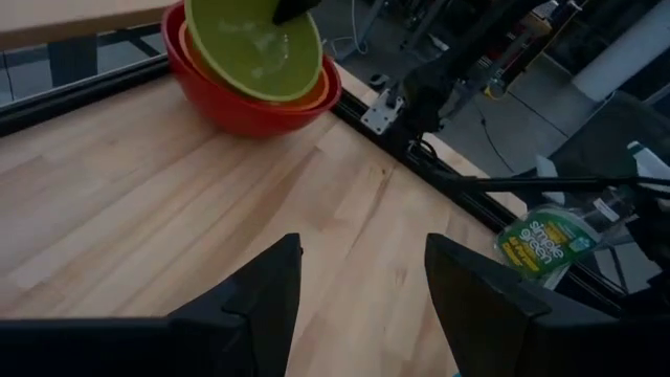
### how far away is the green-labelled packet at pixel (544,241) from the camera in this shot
From the lens, the green-labelled packet at pixel (544,241) is about 22.8 inches away.

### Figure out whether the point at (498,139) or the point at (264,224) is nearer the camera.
Of the point at (264,224) and the point at (498,139), nearest the camera position is the point at (264,224).

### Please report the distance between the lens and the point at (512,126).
The estimated depth of the point at (512,126) from the camera is 149.7 inches.

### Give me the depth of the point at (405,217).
The z-distance from the camera to the point at (405,217) is 23.2 inches.

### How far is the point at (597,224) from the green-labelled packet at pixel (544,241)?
The vector from the point at (597,224) to the green-labelled packet at pixel (544,241) has a length of 3.1 inches.

